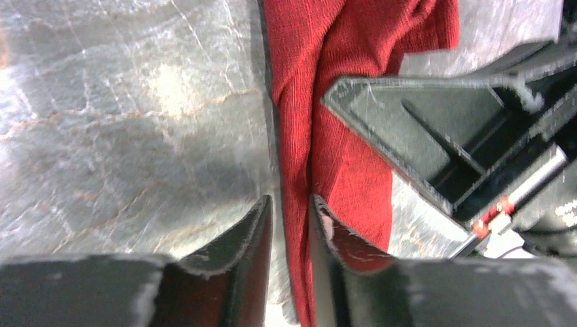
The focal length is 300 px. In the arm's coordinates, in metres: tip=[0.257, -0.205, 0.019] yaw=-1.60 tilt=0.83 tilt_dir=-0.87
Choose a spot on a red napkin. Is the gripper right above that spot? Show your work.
Red napkin: pixel (335, 37)
Going straight down, the gripper lands at: (274, 192)
Gap right in the image ≈ 0.022 m
Gap up in the image ≈ 0.076 m
Image right, in the arm's axes = (cos(yaw), sin(yaw)) = (cos(-1.60), sin(-1.60)) = (-0.029, -1.000)
Image up, in the arm's axes = (-sin(yaw), cos(yaw)) = (1.000, -0.029)
Move = gap right × image right + gap up × image up = 0.022 × (-0.029, -1.000) + 0.076 × (1.000, -0.029) = (0.075, -0.024) m
Goal = tip + move = (0.257, -0.205) + (0.075, -0.024) = (0.332, -0.229) m
Distance to move = √(0.075² + (-0.024)²) = 0.079 m
Lined up (within 0.02 m)? 0.079 ≥ 0.02, so no
